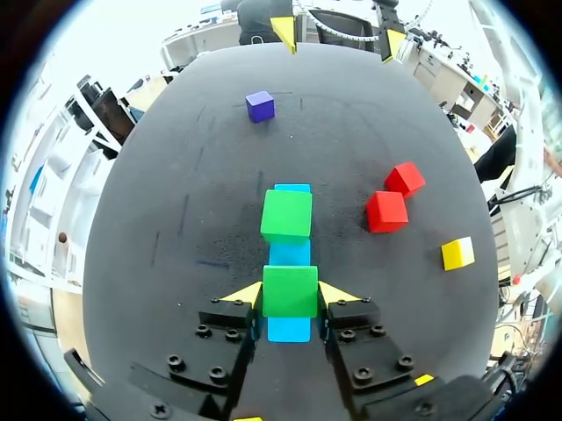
### what is distance of point (244, 157) to the camera
[A] 0.206 m
[B] 0.321 m
[C] 0.786 m
[D] 0.503 m
[A] 0.206 m

### does point (399, 141) sit closer to the lens than point (274, 215) does
[A] No
[B] Yes
[A] No

### Depth-wise, how much farther is point (246, 86) than point (280, 238)?
[A] 0.088 m
[B] 0.155 m
[C] 0.271 m
[B] 0.155 m

### please estimate depth for point (313, 303)
[A] 0.094 m
[B] 0.455 m
[C] 0.207 m
[A] 0.094 m

### Find the distance between point (199, 100) and the camera.
[A] 0.264 m
[B] 0.078 m
[C] 0.176 m
[D] 0.117 m
[A] 0.264 m

### distance from point (274, 215) to point (244, 157)?
[A] 0.122 m
[B] 0.058 m
[A] 0.122 m

